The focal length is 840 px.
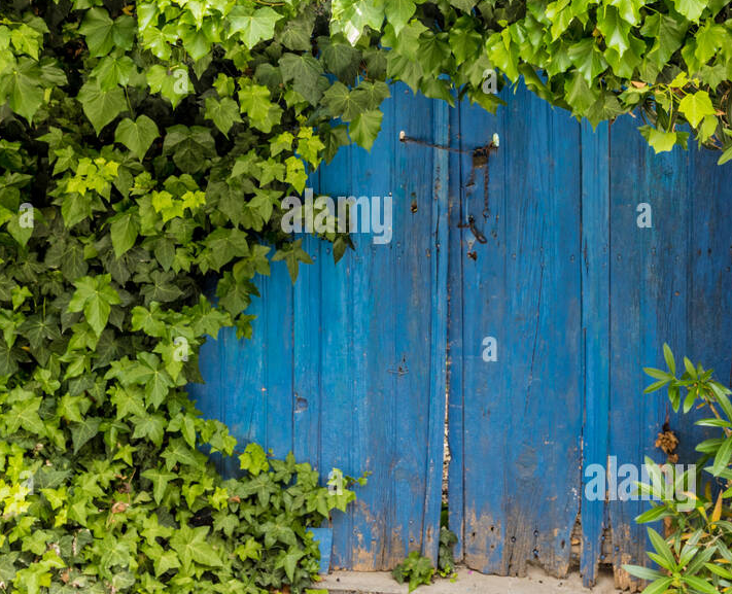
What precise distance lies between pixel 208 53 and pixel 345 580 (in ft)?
7.39

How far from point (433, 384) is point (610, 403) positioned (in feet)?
2.29

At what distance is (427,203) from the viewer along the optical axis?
3.43 meters

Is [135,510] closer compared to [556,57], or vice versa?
[556,57]

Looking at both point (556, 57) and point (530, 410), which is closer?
point (556, 57)

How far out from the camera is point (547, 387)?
3431mm

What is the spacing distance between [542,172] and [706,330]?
874 mm

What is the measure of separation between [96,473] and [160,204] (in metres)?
1.03

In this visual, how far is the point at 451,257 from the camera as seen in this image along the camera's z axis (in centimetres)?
345

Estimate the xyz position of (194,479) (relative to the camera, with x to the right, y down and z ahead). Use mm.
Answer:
(-671, 707, 3288)

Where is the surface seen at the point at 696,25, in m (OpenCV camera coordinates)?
(0.88, -0.73, 2.26)

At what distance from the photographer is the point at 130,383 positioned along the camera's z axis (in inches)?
127

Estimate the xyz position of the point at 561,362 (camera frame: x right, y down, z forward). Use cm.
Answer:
(78, 26, 341)

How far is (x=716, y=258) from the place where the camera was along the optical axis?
3.26 metres

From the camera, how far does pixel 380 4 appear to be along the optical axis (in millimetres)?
2212

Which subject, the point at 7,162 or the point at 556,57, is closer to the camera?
the point at 556,57

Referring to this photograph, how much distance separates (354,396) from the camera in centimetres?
354

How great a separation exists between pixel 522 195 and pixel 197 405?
1.60m

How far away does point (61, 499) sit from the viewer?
298 centimetres

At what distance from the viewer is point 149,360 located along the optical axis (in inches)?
128

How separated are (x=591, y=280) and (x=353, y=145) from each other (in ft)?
3.57
